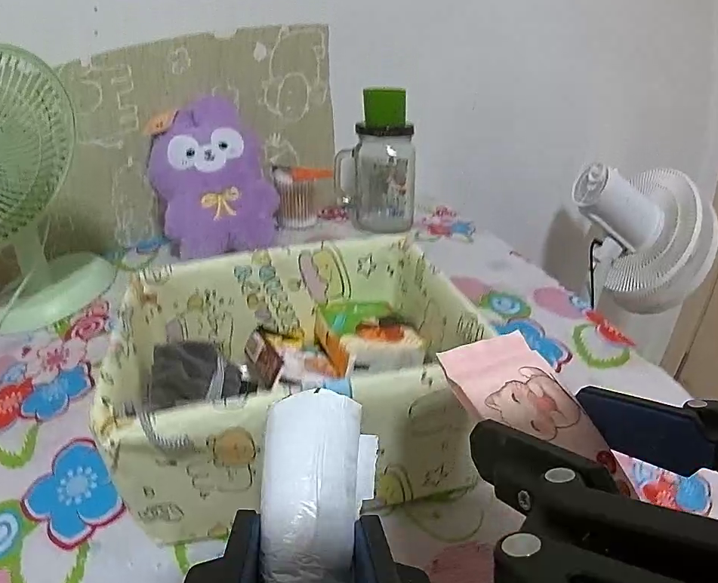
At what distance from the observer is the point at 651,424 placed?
0.118 meters

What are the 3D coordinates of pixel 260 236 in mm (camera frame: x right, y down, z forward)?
(-113, -67, 537)

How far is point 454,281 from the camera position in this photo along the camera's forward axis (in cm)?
48.4

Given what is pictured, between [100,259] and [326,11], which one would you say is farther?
[326,11]

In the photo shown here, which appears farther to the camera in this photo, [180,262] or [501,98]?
[501,98]

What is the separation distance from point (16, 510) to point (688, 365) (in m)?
1.525

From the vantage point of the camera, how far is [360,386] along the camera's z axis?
18.7 centimetres

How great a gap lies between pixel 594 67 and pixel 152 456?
3.145 ft

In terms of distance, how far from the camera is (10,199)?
1.110ft

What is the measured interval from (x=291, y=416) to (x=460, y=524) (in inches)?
6.46

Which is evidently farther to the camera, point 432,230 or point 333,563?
point 432,230

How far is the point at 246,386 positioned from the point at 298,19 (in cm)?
53.1

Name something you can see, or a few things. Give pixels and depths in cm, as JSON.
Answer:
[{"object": "fabric storage box", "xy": [177, 429], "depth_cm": 16.5}, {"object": "plastic-wrapped roll", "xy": [312, 474], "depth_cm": 10.9}]

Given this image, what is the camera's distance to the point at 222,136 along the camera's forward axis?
528mm

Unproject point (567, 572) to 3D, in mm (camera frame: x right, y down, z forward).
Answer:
(36, 42, 60)

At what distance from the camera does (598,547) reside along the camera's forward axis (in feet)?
0.238

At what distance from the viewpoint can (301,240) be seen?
1.891 feet

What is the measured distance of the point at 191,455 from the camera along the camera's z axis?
6.76 inches
